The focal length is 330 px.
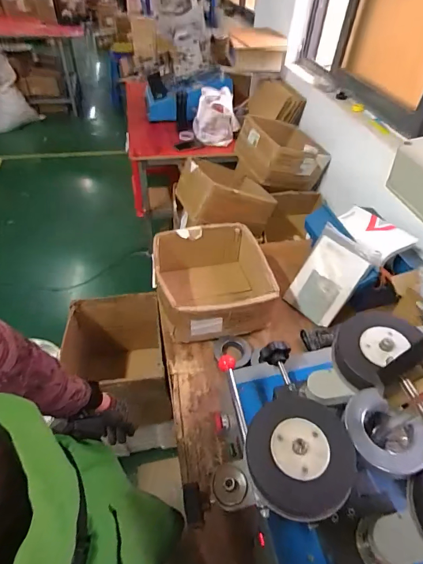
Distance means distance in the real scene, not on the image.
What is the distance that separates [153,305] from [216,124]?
3.707 feet

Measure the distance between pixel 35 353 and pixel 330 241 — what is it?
2.870ft

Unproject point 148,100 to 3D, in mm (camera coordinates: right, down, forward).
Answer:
(-371, -1070, 1963)

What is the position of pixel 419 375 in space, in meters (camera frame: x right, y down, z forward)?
(0.248, 0.111, 0.399)

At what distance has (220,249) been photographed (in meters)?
1.13

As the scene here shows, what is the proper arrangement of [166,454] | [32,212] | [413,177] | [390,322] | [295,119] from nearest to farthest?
[413,177] < [390,322] < [166,454] < [295,119] < [32,212]

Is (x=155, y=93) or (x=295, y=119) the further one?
(x=155, y=93)

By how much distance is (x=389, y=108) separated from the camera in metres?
1.30

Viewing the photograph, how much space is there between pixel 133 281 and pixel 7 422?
1.73m

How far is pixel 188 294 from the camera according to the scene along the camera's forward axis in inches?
44.17

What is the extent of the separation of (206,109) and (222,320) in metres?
1.29

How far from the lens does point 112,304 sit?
1.11m

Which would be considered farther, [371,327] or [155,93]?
[155,93]

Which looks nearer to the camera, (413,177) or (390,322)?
(413,177)

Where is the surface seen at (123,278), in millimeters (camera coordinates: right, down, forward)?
(-522, -19, 1968)

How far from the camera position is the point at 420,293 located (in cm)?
90.4

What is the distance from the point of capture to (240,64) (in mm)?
1759

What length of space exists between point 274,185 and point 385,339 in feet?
3.76

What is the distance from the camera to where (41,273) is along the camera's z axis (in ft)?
6.94

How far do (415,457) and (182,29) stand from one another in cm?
210.7

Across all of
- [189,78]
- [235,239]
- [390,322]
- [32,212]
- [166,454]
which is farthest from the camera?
[32,212]

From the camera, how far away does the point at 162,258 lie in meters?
1.15

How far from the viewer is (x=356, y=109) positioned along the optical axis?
1.39 metres
